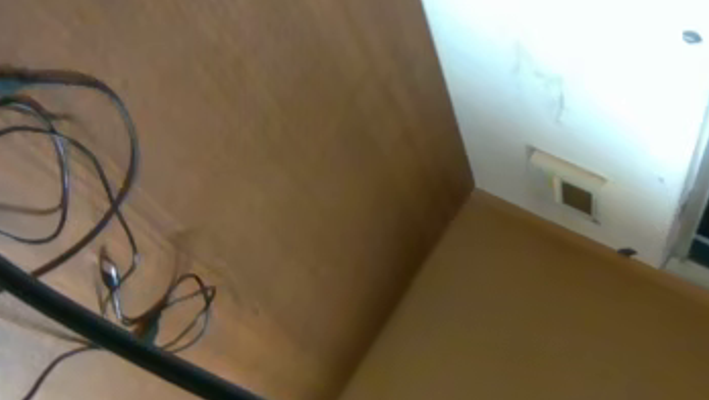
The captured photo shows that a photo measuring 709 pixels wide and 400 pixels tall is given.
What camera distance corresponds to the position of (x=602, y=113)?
2.593 ft

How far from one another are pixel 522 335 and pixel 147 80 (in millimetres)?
749

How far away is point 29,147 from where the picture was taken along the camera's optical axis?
512 mm

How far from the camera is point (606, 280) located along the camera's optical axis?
1080 mm

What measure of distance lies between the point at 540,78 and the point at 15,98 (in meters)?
0.57

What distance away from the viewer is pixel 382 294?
1093 millimetres

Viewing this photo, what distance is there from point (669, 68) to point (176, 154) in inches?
19.20

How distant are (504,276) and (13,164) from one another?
819 mm

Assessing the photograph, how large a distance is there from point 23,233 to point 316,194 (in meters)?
0.35

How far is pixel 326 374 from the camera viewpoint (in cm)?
105.3

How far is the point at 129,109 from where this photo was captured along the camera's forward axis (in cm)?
56.5

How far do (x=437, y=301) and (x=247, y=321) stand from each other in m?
0.43

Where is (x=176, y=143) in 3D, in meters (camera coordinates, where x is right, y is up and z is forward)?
(-0.153, 0.047, 0.619)

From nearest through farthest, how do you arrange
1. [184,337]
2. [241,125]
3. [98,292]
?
[98,292], [241,125], [184,337]

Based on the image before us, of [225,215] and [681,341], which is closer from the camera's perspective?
[225,215]

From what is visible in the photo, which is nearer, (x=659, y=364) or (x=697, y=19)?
(x=697, y=19)

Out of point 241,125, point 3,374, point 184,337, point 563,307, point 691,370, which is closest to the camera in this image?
point 3,374

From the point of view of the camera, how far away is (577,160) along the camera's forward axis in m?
0.92

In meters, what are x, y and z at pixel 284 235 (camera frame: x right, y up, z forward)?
(-0.080, -0.044, 0.805)

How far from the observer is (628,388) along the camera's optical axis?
3.234ft

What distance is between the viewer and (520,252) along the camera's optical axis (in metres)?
1.15

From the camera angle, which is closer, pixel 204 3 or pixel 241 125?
pixel 204 3

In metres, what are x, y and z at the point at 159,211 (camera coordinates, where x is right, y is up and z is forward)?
(-0.173, -0.012, 0.636)
